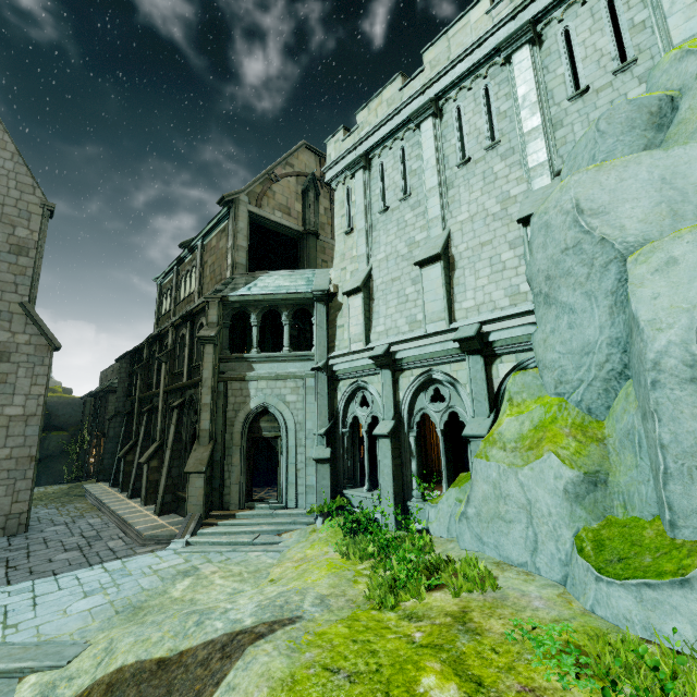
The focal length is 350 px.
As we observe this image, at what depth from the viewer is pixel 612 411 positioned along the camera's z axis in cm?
641

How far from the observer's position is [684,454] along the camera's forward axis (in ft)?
15.1

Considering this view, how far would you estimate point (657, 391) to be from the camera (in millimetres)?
4758

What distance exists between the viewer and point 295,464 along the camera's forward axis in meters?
13.6

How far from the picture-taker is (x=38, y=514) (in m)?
16.6

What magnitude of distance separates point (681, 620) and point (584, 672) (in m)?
1.63

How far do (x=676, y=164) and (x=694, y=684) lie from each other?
731 centimetres

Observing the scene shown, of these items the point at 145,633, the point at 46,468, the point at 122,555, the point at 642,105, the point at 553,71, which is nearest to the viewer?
the point at 145,633

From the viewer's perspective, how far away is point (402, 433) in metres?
11.4

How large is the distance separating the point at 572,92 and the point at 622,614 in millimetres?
11365

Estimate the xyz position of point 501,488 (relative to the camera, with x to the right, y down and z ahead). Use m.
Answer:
(3.07, 2.81, 7.00)

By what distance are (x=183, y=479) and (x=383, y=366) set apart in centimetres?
1020

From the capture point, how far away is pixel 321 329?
1425 cm

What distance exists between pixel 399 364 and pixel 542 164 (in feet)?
22.2

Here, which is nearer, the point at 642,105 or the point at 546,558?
the point at 546,558

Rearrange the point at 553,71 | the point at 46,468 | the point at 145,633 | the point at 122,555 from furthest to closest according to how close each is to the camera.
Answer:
1. the point at 46,468
2. the point at 122,555
3. the point at 553,71
4. the point at 145,633

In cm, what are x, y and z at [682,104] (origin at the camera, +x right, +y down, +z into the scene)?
(639, -468, 668)

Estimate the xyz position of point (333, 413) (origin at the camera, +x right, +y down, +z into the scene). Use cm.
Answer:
(-58, 258, 1386)

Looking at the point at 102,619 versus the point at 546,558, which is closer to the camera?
the point at 546,558

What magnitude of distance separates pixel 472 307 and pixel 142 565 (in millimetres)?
12117

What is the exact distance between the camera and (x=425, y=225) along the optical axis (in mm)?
11961

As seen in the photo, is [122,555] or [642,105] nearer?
[642,105]

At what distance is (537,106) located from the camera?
9445 millimetres
